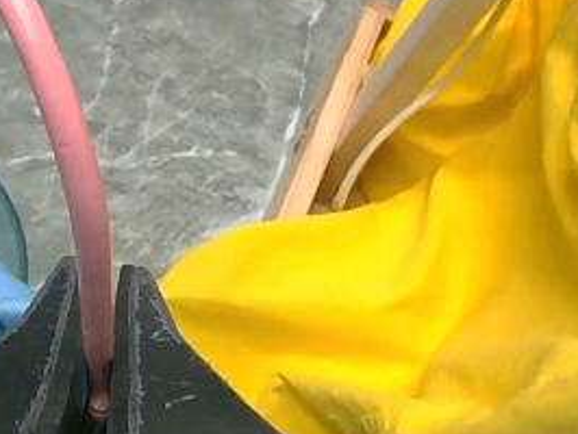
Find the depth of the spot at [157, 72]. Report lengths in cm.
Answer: about 53.9 cm
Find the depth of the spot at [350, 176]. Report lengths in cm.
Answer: about 45.7 cm
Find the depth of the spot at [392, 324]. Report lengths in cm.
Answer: about 43.0 cm
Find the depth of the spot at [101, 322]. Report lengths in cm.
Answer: about 11.2 cm
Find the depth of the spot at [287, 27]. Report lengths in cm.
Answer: about 60.8 cm
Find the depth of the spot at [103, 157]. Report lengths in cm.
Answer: about 49.2 cm
